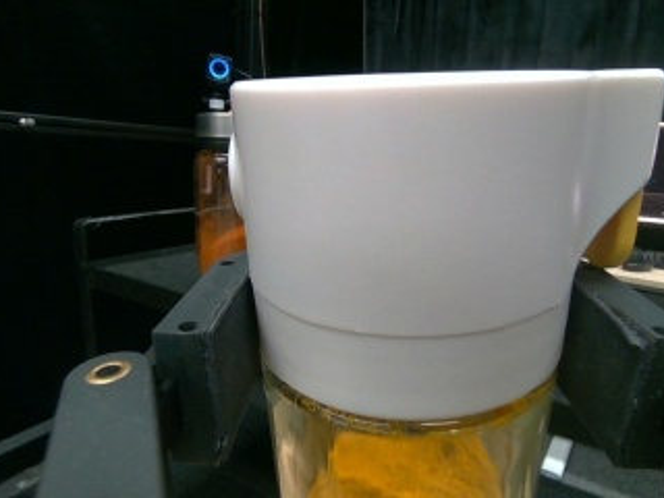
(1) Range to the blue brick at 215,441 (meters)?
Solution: I don't see any blue brick in this image.
